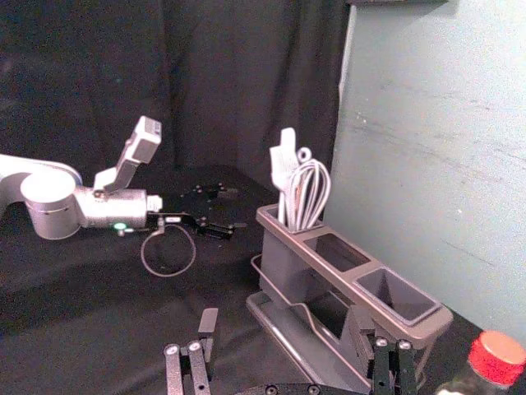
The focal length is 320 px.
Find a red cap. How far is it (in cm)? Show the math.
Position in the image: (497, 357)
Opposite edges: (484, 377), (510, 338)
Apparent size = sqrt((510 - 484)^2 + (377 - 338)^2) = 47 px
True size ≈ 3.6 cm
Depth = focal length * true size / apparent size = 320 * 3.6 / 47 = 24.5 cm
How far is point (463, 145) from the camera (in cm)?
72.9
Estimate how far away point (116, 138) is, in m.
0.82
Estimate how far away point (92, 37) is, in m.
0.70
